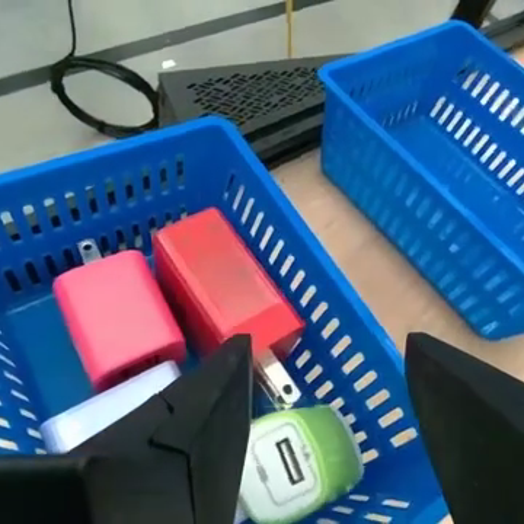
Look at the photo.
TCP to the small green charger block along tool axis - 0.008 m
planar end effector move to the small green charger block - left by 0.005 m; down by 0.041 m
